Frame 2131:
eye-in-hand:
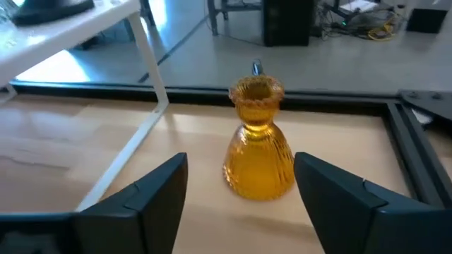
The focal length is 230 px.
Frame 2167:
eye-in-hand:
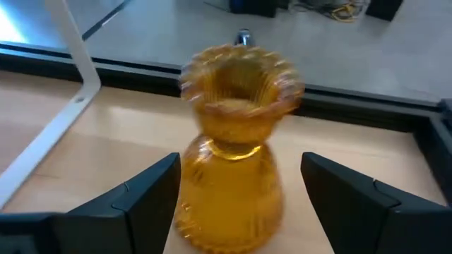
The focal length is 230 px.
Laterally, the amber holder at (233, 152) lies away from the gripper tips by 7 millimetres to the left.
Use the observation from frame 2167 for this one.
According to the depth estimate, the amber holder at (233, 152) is 100 millimetres from the camera.
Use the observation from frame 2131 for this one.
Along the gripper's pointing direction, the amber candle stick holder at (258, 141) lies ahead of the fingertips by 71 millimetres.
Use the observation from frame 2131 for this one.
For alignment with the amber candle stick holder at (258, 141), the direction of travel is right.
